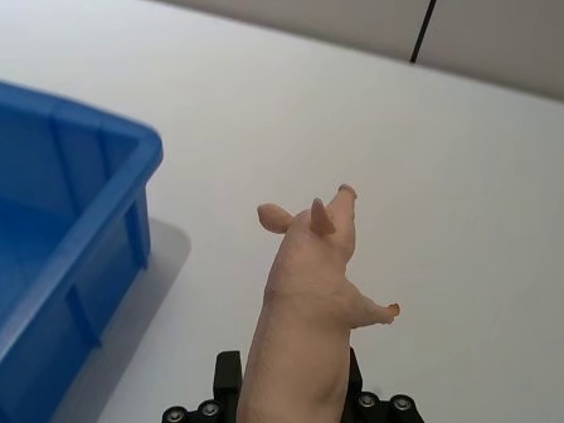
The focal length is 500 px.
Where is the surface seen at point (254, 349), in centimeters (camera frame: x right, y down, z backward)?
(-0.8, 4.1, -14.7)

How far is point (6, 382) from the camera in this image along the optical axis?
150mm

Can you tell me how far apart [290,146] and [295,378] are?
213 millimetres

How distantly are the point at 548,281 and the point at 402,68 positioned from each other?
214mm

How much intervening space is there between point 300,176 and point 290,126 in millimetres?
50

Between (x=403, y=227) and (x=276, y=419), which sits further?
(x=403, y=227)

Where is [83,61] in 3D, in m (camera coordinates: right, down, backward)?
(-0.149, -0.113, -0.373)

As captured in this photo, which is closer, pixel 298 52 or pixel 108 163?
pixel 108 163

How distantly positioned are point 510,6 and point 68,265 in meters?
0.37

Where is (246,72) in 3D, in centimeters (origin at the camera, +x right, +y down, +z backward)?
(-2.8, -10.6, -38.5)

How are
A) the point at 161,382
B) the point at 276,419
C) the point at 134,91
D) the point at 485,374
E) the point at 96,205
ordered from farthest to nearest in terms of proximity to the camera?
1. the point at 134,91
2. the point at 485,374
3. the point at 161,382
4. the point at 96,205
5. the point at 276,419

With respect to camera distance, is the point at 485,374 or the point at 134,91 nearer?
the point at 485,374

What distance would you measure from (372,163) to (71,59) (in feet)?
0.77

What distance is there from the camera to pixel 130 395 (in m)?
0.20

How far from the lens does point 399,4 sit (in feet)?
1.32

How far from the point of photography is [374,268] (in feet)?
0.88

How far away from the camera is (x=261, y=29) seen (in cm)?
43.0

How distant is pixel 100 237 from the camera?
17.7 centimetres

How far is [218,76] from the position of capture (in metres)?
0.38

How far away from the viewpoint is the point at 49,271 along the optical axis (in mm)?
161

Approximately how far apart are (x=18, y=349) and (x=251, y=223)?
15.4 centimetres

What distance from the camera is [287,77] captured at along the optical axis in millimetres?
388

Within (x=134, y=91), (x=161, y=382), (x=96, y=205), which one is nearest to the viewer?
(x=96, y=205)
